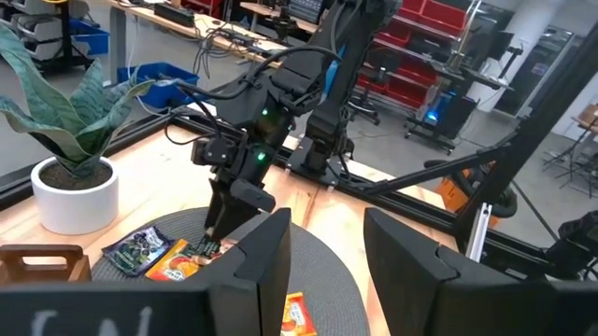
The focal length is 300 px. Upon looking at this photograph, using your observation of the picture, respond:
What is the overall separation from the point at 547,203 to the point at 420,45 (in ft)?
7.620

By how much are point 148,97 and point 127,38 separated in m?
0.641

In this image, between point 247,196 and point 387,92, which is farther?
point 387,92

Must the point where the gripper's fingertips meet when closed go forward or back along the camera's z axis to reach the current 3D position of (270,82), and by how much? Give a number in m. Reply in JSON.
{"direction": "forward", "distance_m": 0.273}

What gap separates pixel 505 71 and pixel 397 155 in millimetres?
1747

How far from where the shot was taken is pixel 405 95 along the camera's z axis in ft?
13.270

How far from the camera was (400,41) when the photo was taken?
3.719 m

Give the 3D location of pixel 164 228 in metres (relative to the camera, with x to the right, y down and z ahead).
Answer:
(-0.208, 0.088, 0.460)

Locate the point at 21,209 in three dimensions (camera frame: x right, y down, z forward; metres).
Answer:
(-0.388, 0.054, 0.416)

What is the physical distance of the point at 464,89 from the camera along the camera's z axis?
349.3cm

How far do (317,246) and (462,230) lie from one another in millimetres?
364

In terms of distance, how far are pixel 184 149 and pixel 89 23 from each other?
3.189 m

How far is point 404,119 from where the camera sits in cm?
425.8

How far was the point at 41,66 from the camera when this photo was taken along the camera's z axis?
2349 mm

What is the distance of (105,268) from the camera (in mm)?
382

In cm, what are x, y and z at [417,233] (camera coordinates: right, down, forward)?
(3.1, 1.7, 8.1)

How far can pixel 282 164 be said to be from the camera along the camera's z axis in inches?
28.33

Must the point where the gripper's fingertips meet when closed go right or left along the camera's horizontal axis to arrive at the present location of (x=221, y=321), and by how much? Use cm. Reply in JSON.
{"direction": "left", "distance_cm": 2.1}

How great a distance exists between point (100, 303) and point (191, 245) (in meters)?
0.444

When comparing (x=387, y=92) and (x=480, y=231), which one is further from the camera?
(x=387, y=92)

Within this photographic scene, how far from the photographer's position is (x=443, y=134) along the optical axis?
12.369 feet

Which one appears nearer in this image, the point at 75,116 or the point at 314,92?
the point at 75,116

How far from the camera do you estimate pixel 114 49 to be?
2540 mm

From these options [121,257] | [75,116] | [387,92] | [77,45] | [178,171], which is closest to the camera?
[75,116]

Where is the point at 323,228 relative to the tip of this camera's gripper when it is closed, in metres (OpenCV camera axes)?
(0.033, 0.091, 0.471)

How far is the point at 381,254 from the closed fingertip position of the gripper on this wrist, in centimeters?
2.7

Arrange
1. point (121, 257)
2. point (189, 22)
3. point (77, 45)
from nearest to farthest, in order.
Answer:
point (121, 257) < point (189, 22) < point (77, 45)
